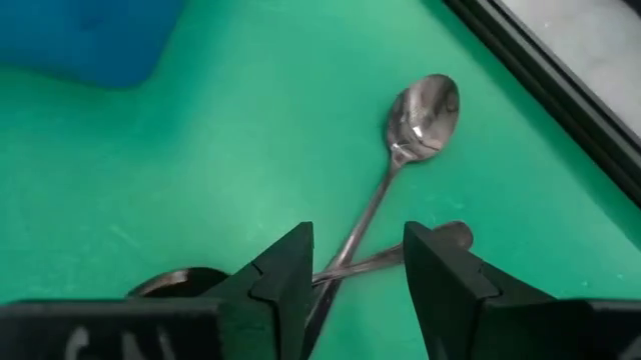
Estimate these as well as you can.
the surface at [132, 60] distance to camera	6.8in.
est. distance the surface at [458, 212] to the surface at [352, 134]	3.0in.
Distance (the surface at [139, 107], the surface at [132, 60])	1.0in.
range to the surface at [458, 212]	7.3in.
